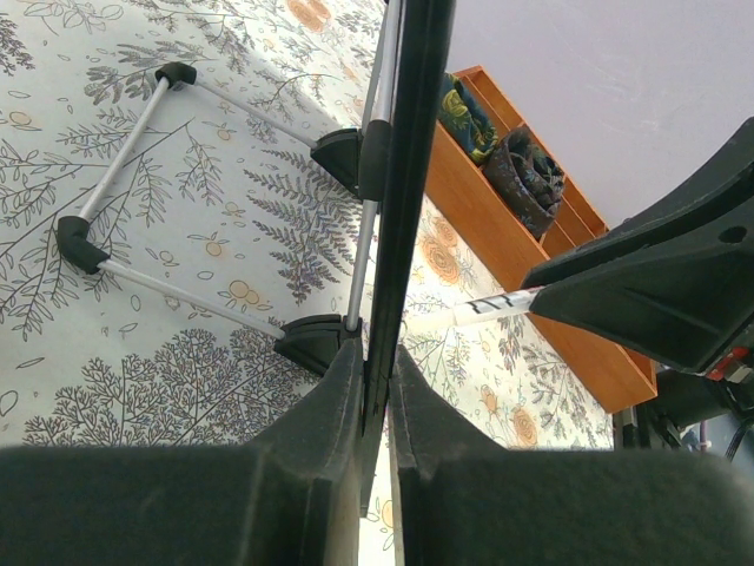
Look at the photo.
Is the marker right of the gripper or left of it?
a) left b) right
b)
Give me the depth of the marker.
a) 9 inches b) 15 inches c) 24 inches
a)
